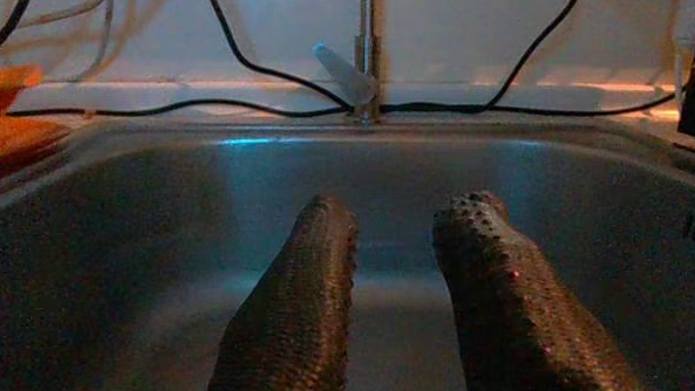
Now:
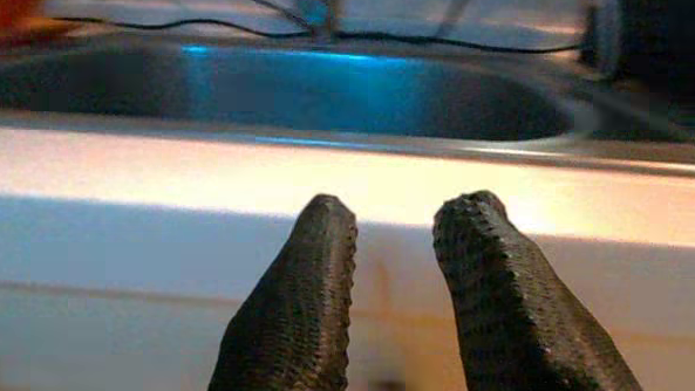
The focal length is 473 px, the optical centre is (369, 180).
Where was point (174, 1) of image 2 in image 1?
[172, 80]
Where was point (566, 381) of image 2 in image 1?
on the gripper
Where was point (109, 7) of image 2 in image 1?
[89, 92]
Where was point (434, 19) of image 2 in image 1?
[487, 83]
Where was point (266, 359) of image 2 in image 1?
on the gripper
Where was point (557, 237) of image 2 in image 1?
out of view
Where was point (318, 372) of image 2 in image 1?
on the gripper
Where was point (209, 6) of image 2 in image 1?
[217, 83]
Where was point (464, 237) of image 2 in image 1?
on the gripper
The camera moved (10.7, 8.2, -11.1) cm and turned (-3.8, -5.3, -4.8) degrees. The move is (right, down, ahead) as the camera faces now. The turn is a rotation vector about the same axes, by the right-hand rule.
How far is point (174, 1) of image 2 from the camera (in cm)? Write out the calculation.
Same point in image 1: (172, 80)
Lens distortion: small
Corrected for the turn = (172, 80) rotated by (3.8, 5.3, 4.8) degrees = (229, 36)
Disparity in x = 229 - 174 = 55 px
Pixels from centre = 229 - 369 = -140 px
Depth = (focal length · move right - pixels from centre · move ahead) / disparity = (473 · 10.7 - (-140) · (-11.1)) / 55 = (5061.1 - 1554) / 55 = 3507.1 / 55 = 63.8 cm
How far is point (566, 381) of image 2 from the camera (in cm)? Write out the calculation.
Same point in image 1: it moves with the camera, so can't triangulate
Estimated depth ≈ 5.8 cm
